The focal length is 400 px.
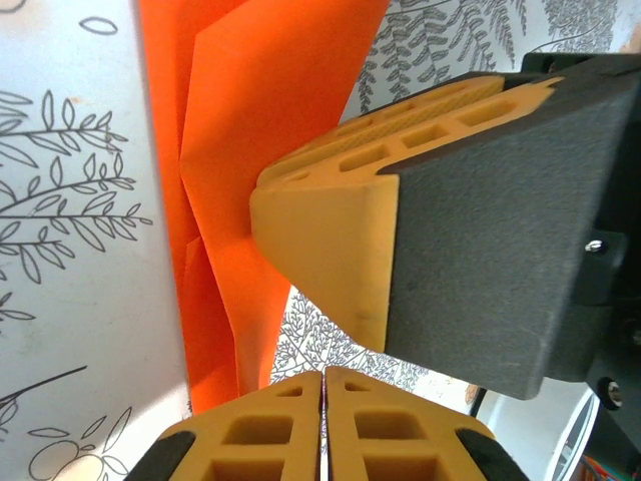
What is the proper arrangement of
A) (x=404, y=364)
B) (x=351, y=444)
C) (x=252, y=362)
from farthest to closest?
(x=404, y=364) → (x=252, y=362) → (x=351, y=444)

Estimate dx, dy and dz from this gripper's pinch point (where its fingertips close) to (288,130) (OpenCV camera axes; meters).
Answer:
(-0.009, -0.063, 0.009)

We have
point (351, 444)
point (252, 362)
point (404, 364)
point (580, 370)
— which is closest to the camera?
point (351, 444)

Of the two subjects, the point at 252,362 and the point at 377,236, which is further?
the point at 252,362

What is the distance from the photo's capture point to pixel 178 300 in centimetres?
9.3

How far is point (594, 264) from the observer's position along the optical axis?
7.4cm

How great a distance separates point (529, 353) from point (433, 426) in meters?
0.02

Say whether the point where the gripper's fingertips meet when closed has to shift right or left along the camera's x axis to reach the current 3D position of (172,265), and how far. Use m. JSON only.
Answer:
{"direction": "left", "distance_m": 0.035}

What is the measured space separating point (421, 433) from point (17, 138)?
0.276 feet

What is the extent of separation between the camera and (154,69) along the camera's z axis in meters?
0.08

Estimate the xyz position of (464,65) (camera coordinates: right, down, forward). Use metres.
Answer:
(0.060, -0.070, 0.158)

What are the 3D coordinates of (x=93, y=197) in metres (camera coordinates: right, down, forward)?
(-0.043, -0.008, 0.076)

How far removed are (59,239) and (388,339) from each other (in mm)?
65

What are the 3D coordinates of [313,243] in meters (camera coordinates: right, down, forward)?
(0.000, 0.000, 0.077)

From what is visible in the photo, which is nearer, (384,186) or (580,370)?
(384,186)

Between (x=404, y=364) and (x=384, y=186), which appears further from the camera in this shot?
(x=404, y=364)

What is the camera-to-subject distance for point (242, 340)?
10.3cm

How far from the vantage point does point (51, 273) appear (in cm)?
7.4

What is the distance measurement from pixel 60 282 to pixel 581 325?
103 mm

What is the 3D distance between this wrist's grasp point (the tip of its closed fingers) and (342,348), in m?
0.05

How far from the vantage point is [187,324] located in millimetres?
95

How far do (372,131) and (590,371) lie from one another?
72 millimetres

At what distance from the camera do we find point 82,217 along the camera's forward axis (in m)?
0.08

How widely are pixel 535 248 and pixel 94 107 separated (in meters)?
0.08

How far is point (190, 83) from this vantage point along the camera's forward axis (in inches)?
3.27

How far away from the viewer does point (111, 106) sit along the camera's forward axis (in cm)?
7.5

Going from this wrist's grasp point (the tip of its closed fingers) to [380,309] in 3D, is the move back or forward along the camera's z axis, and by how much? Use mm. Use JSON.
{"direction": "back", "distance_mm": 21}
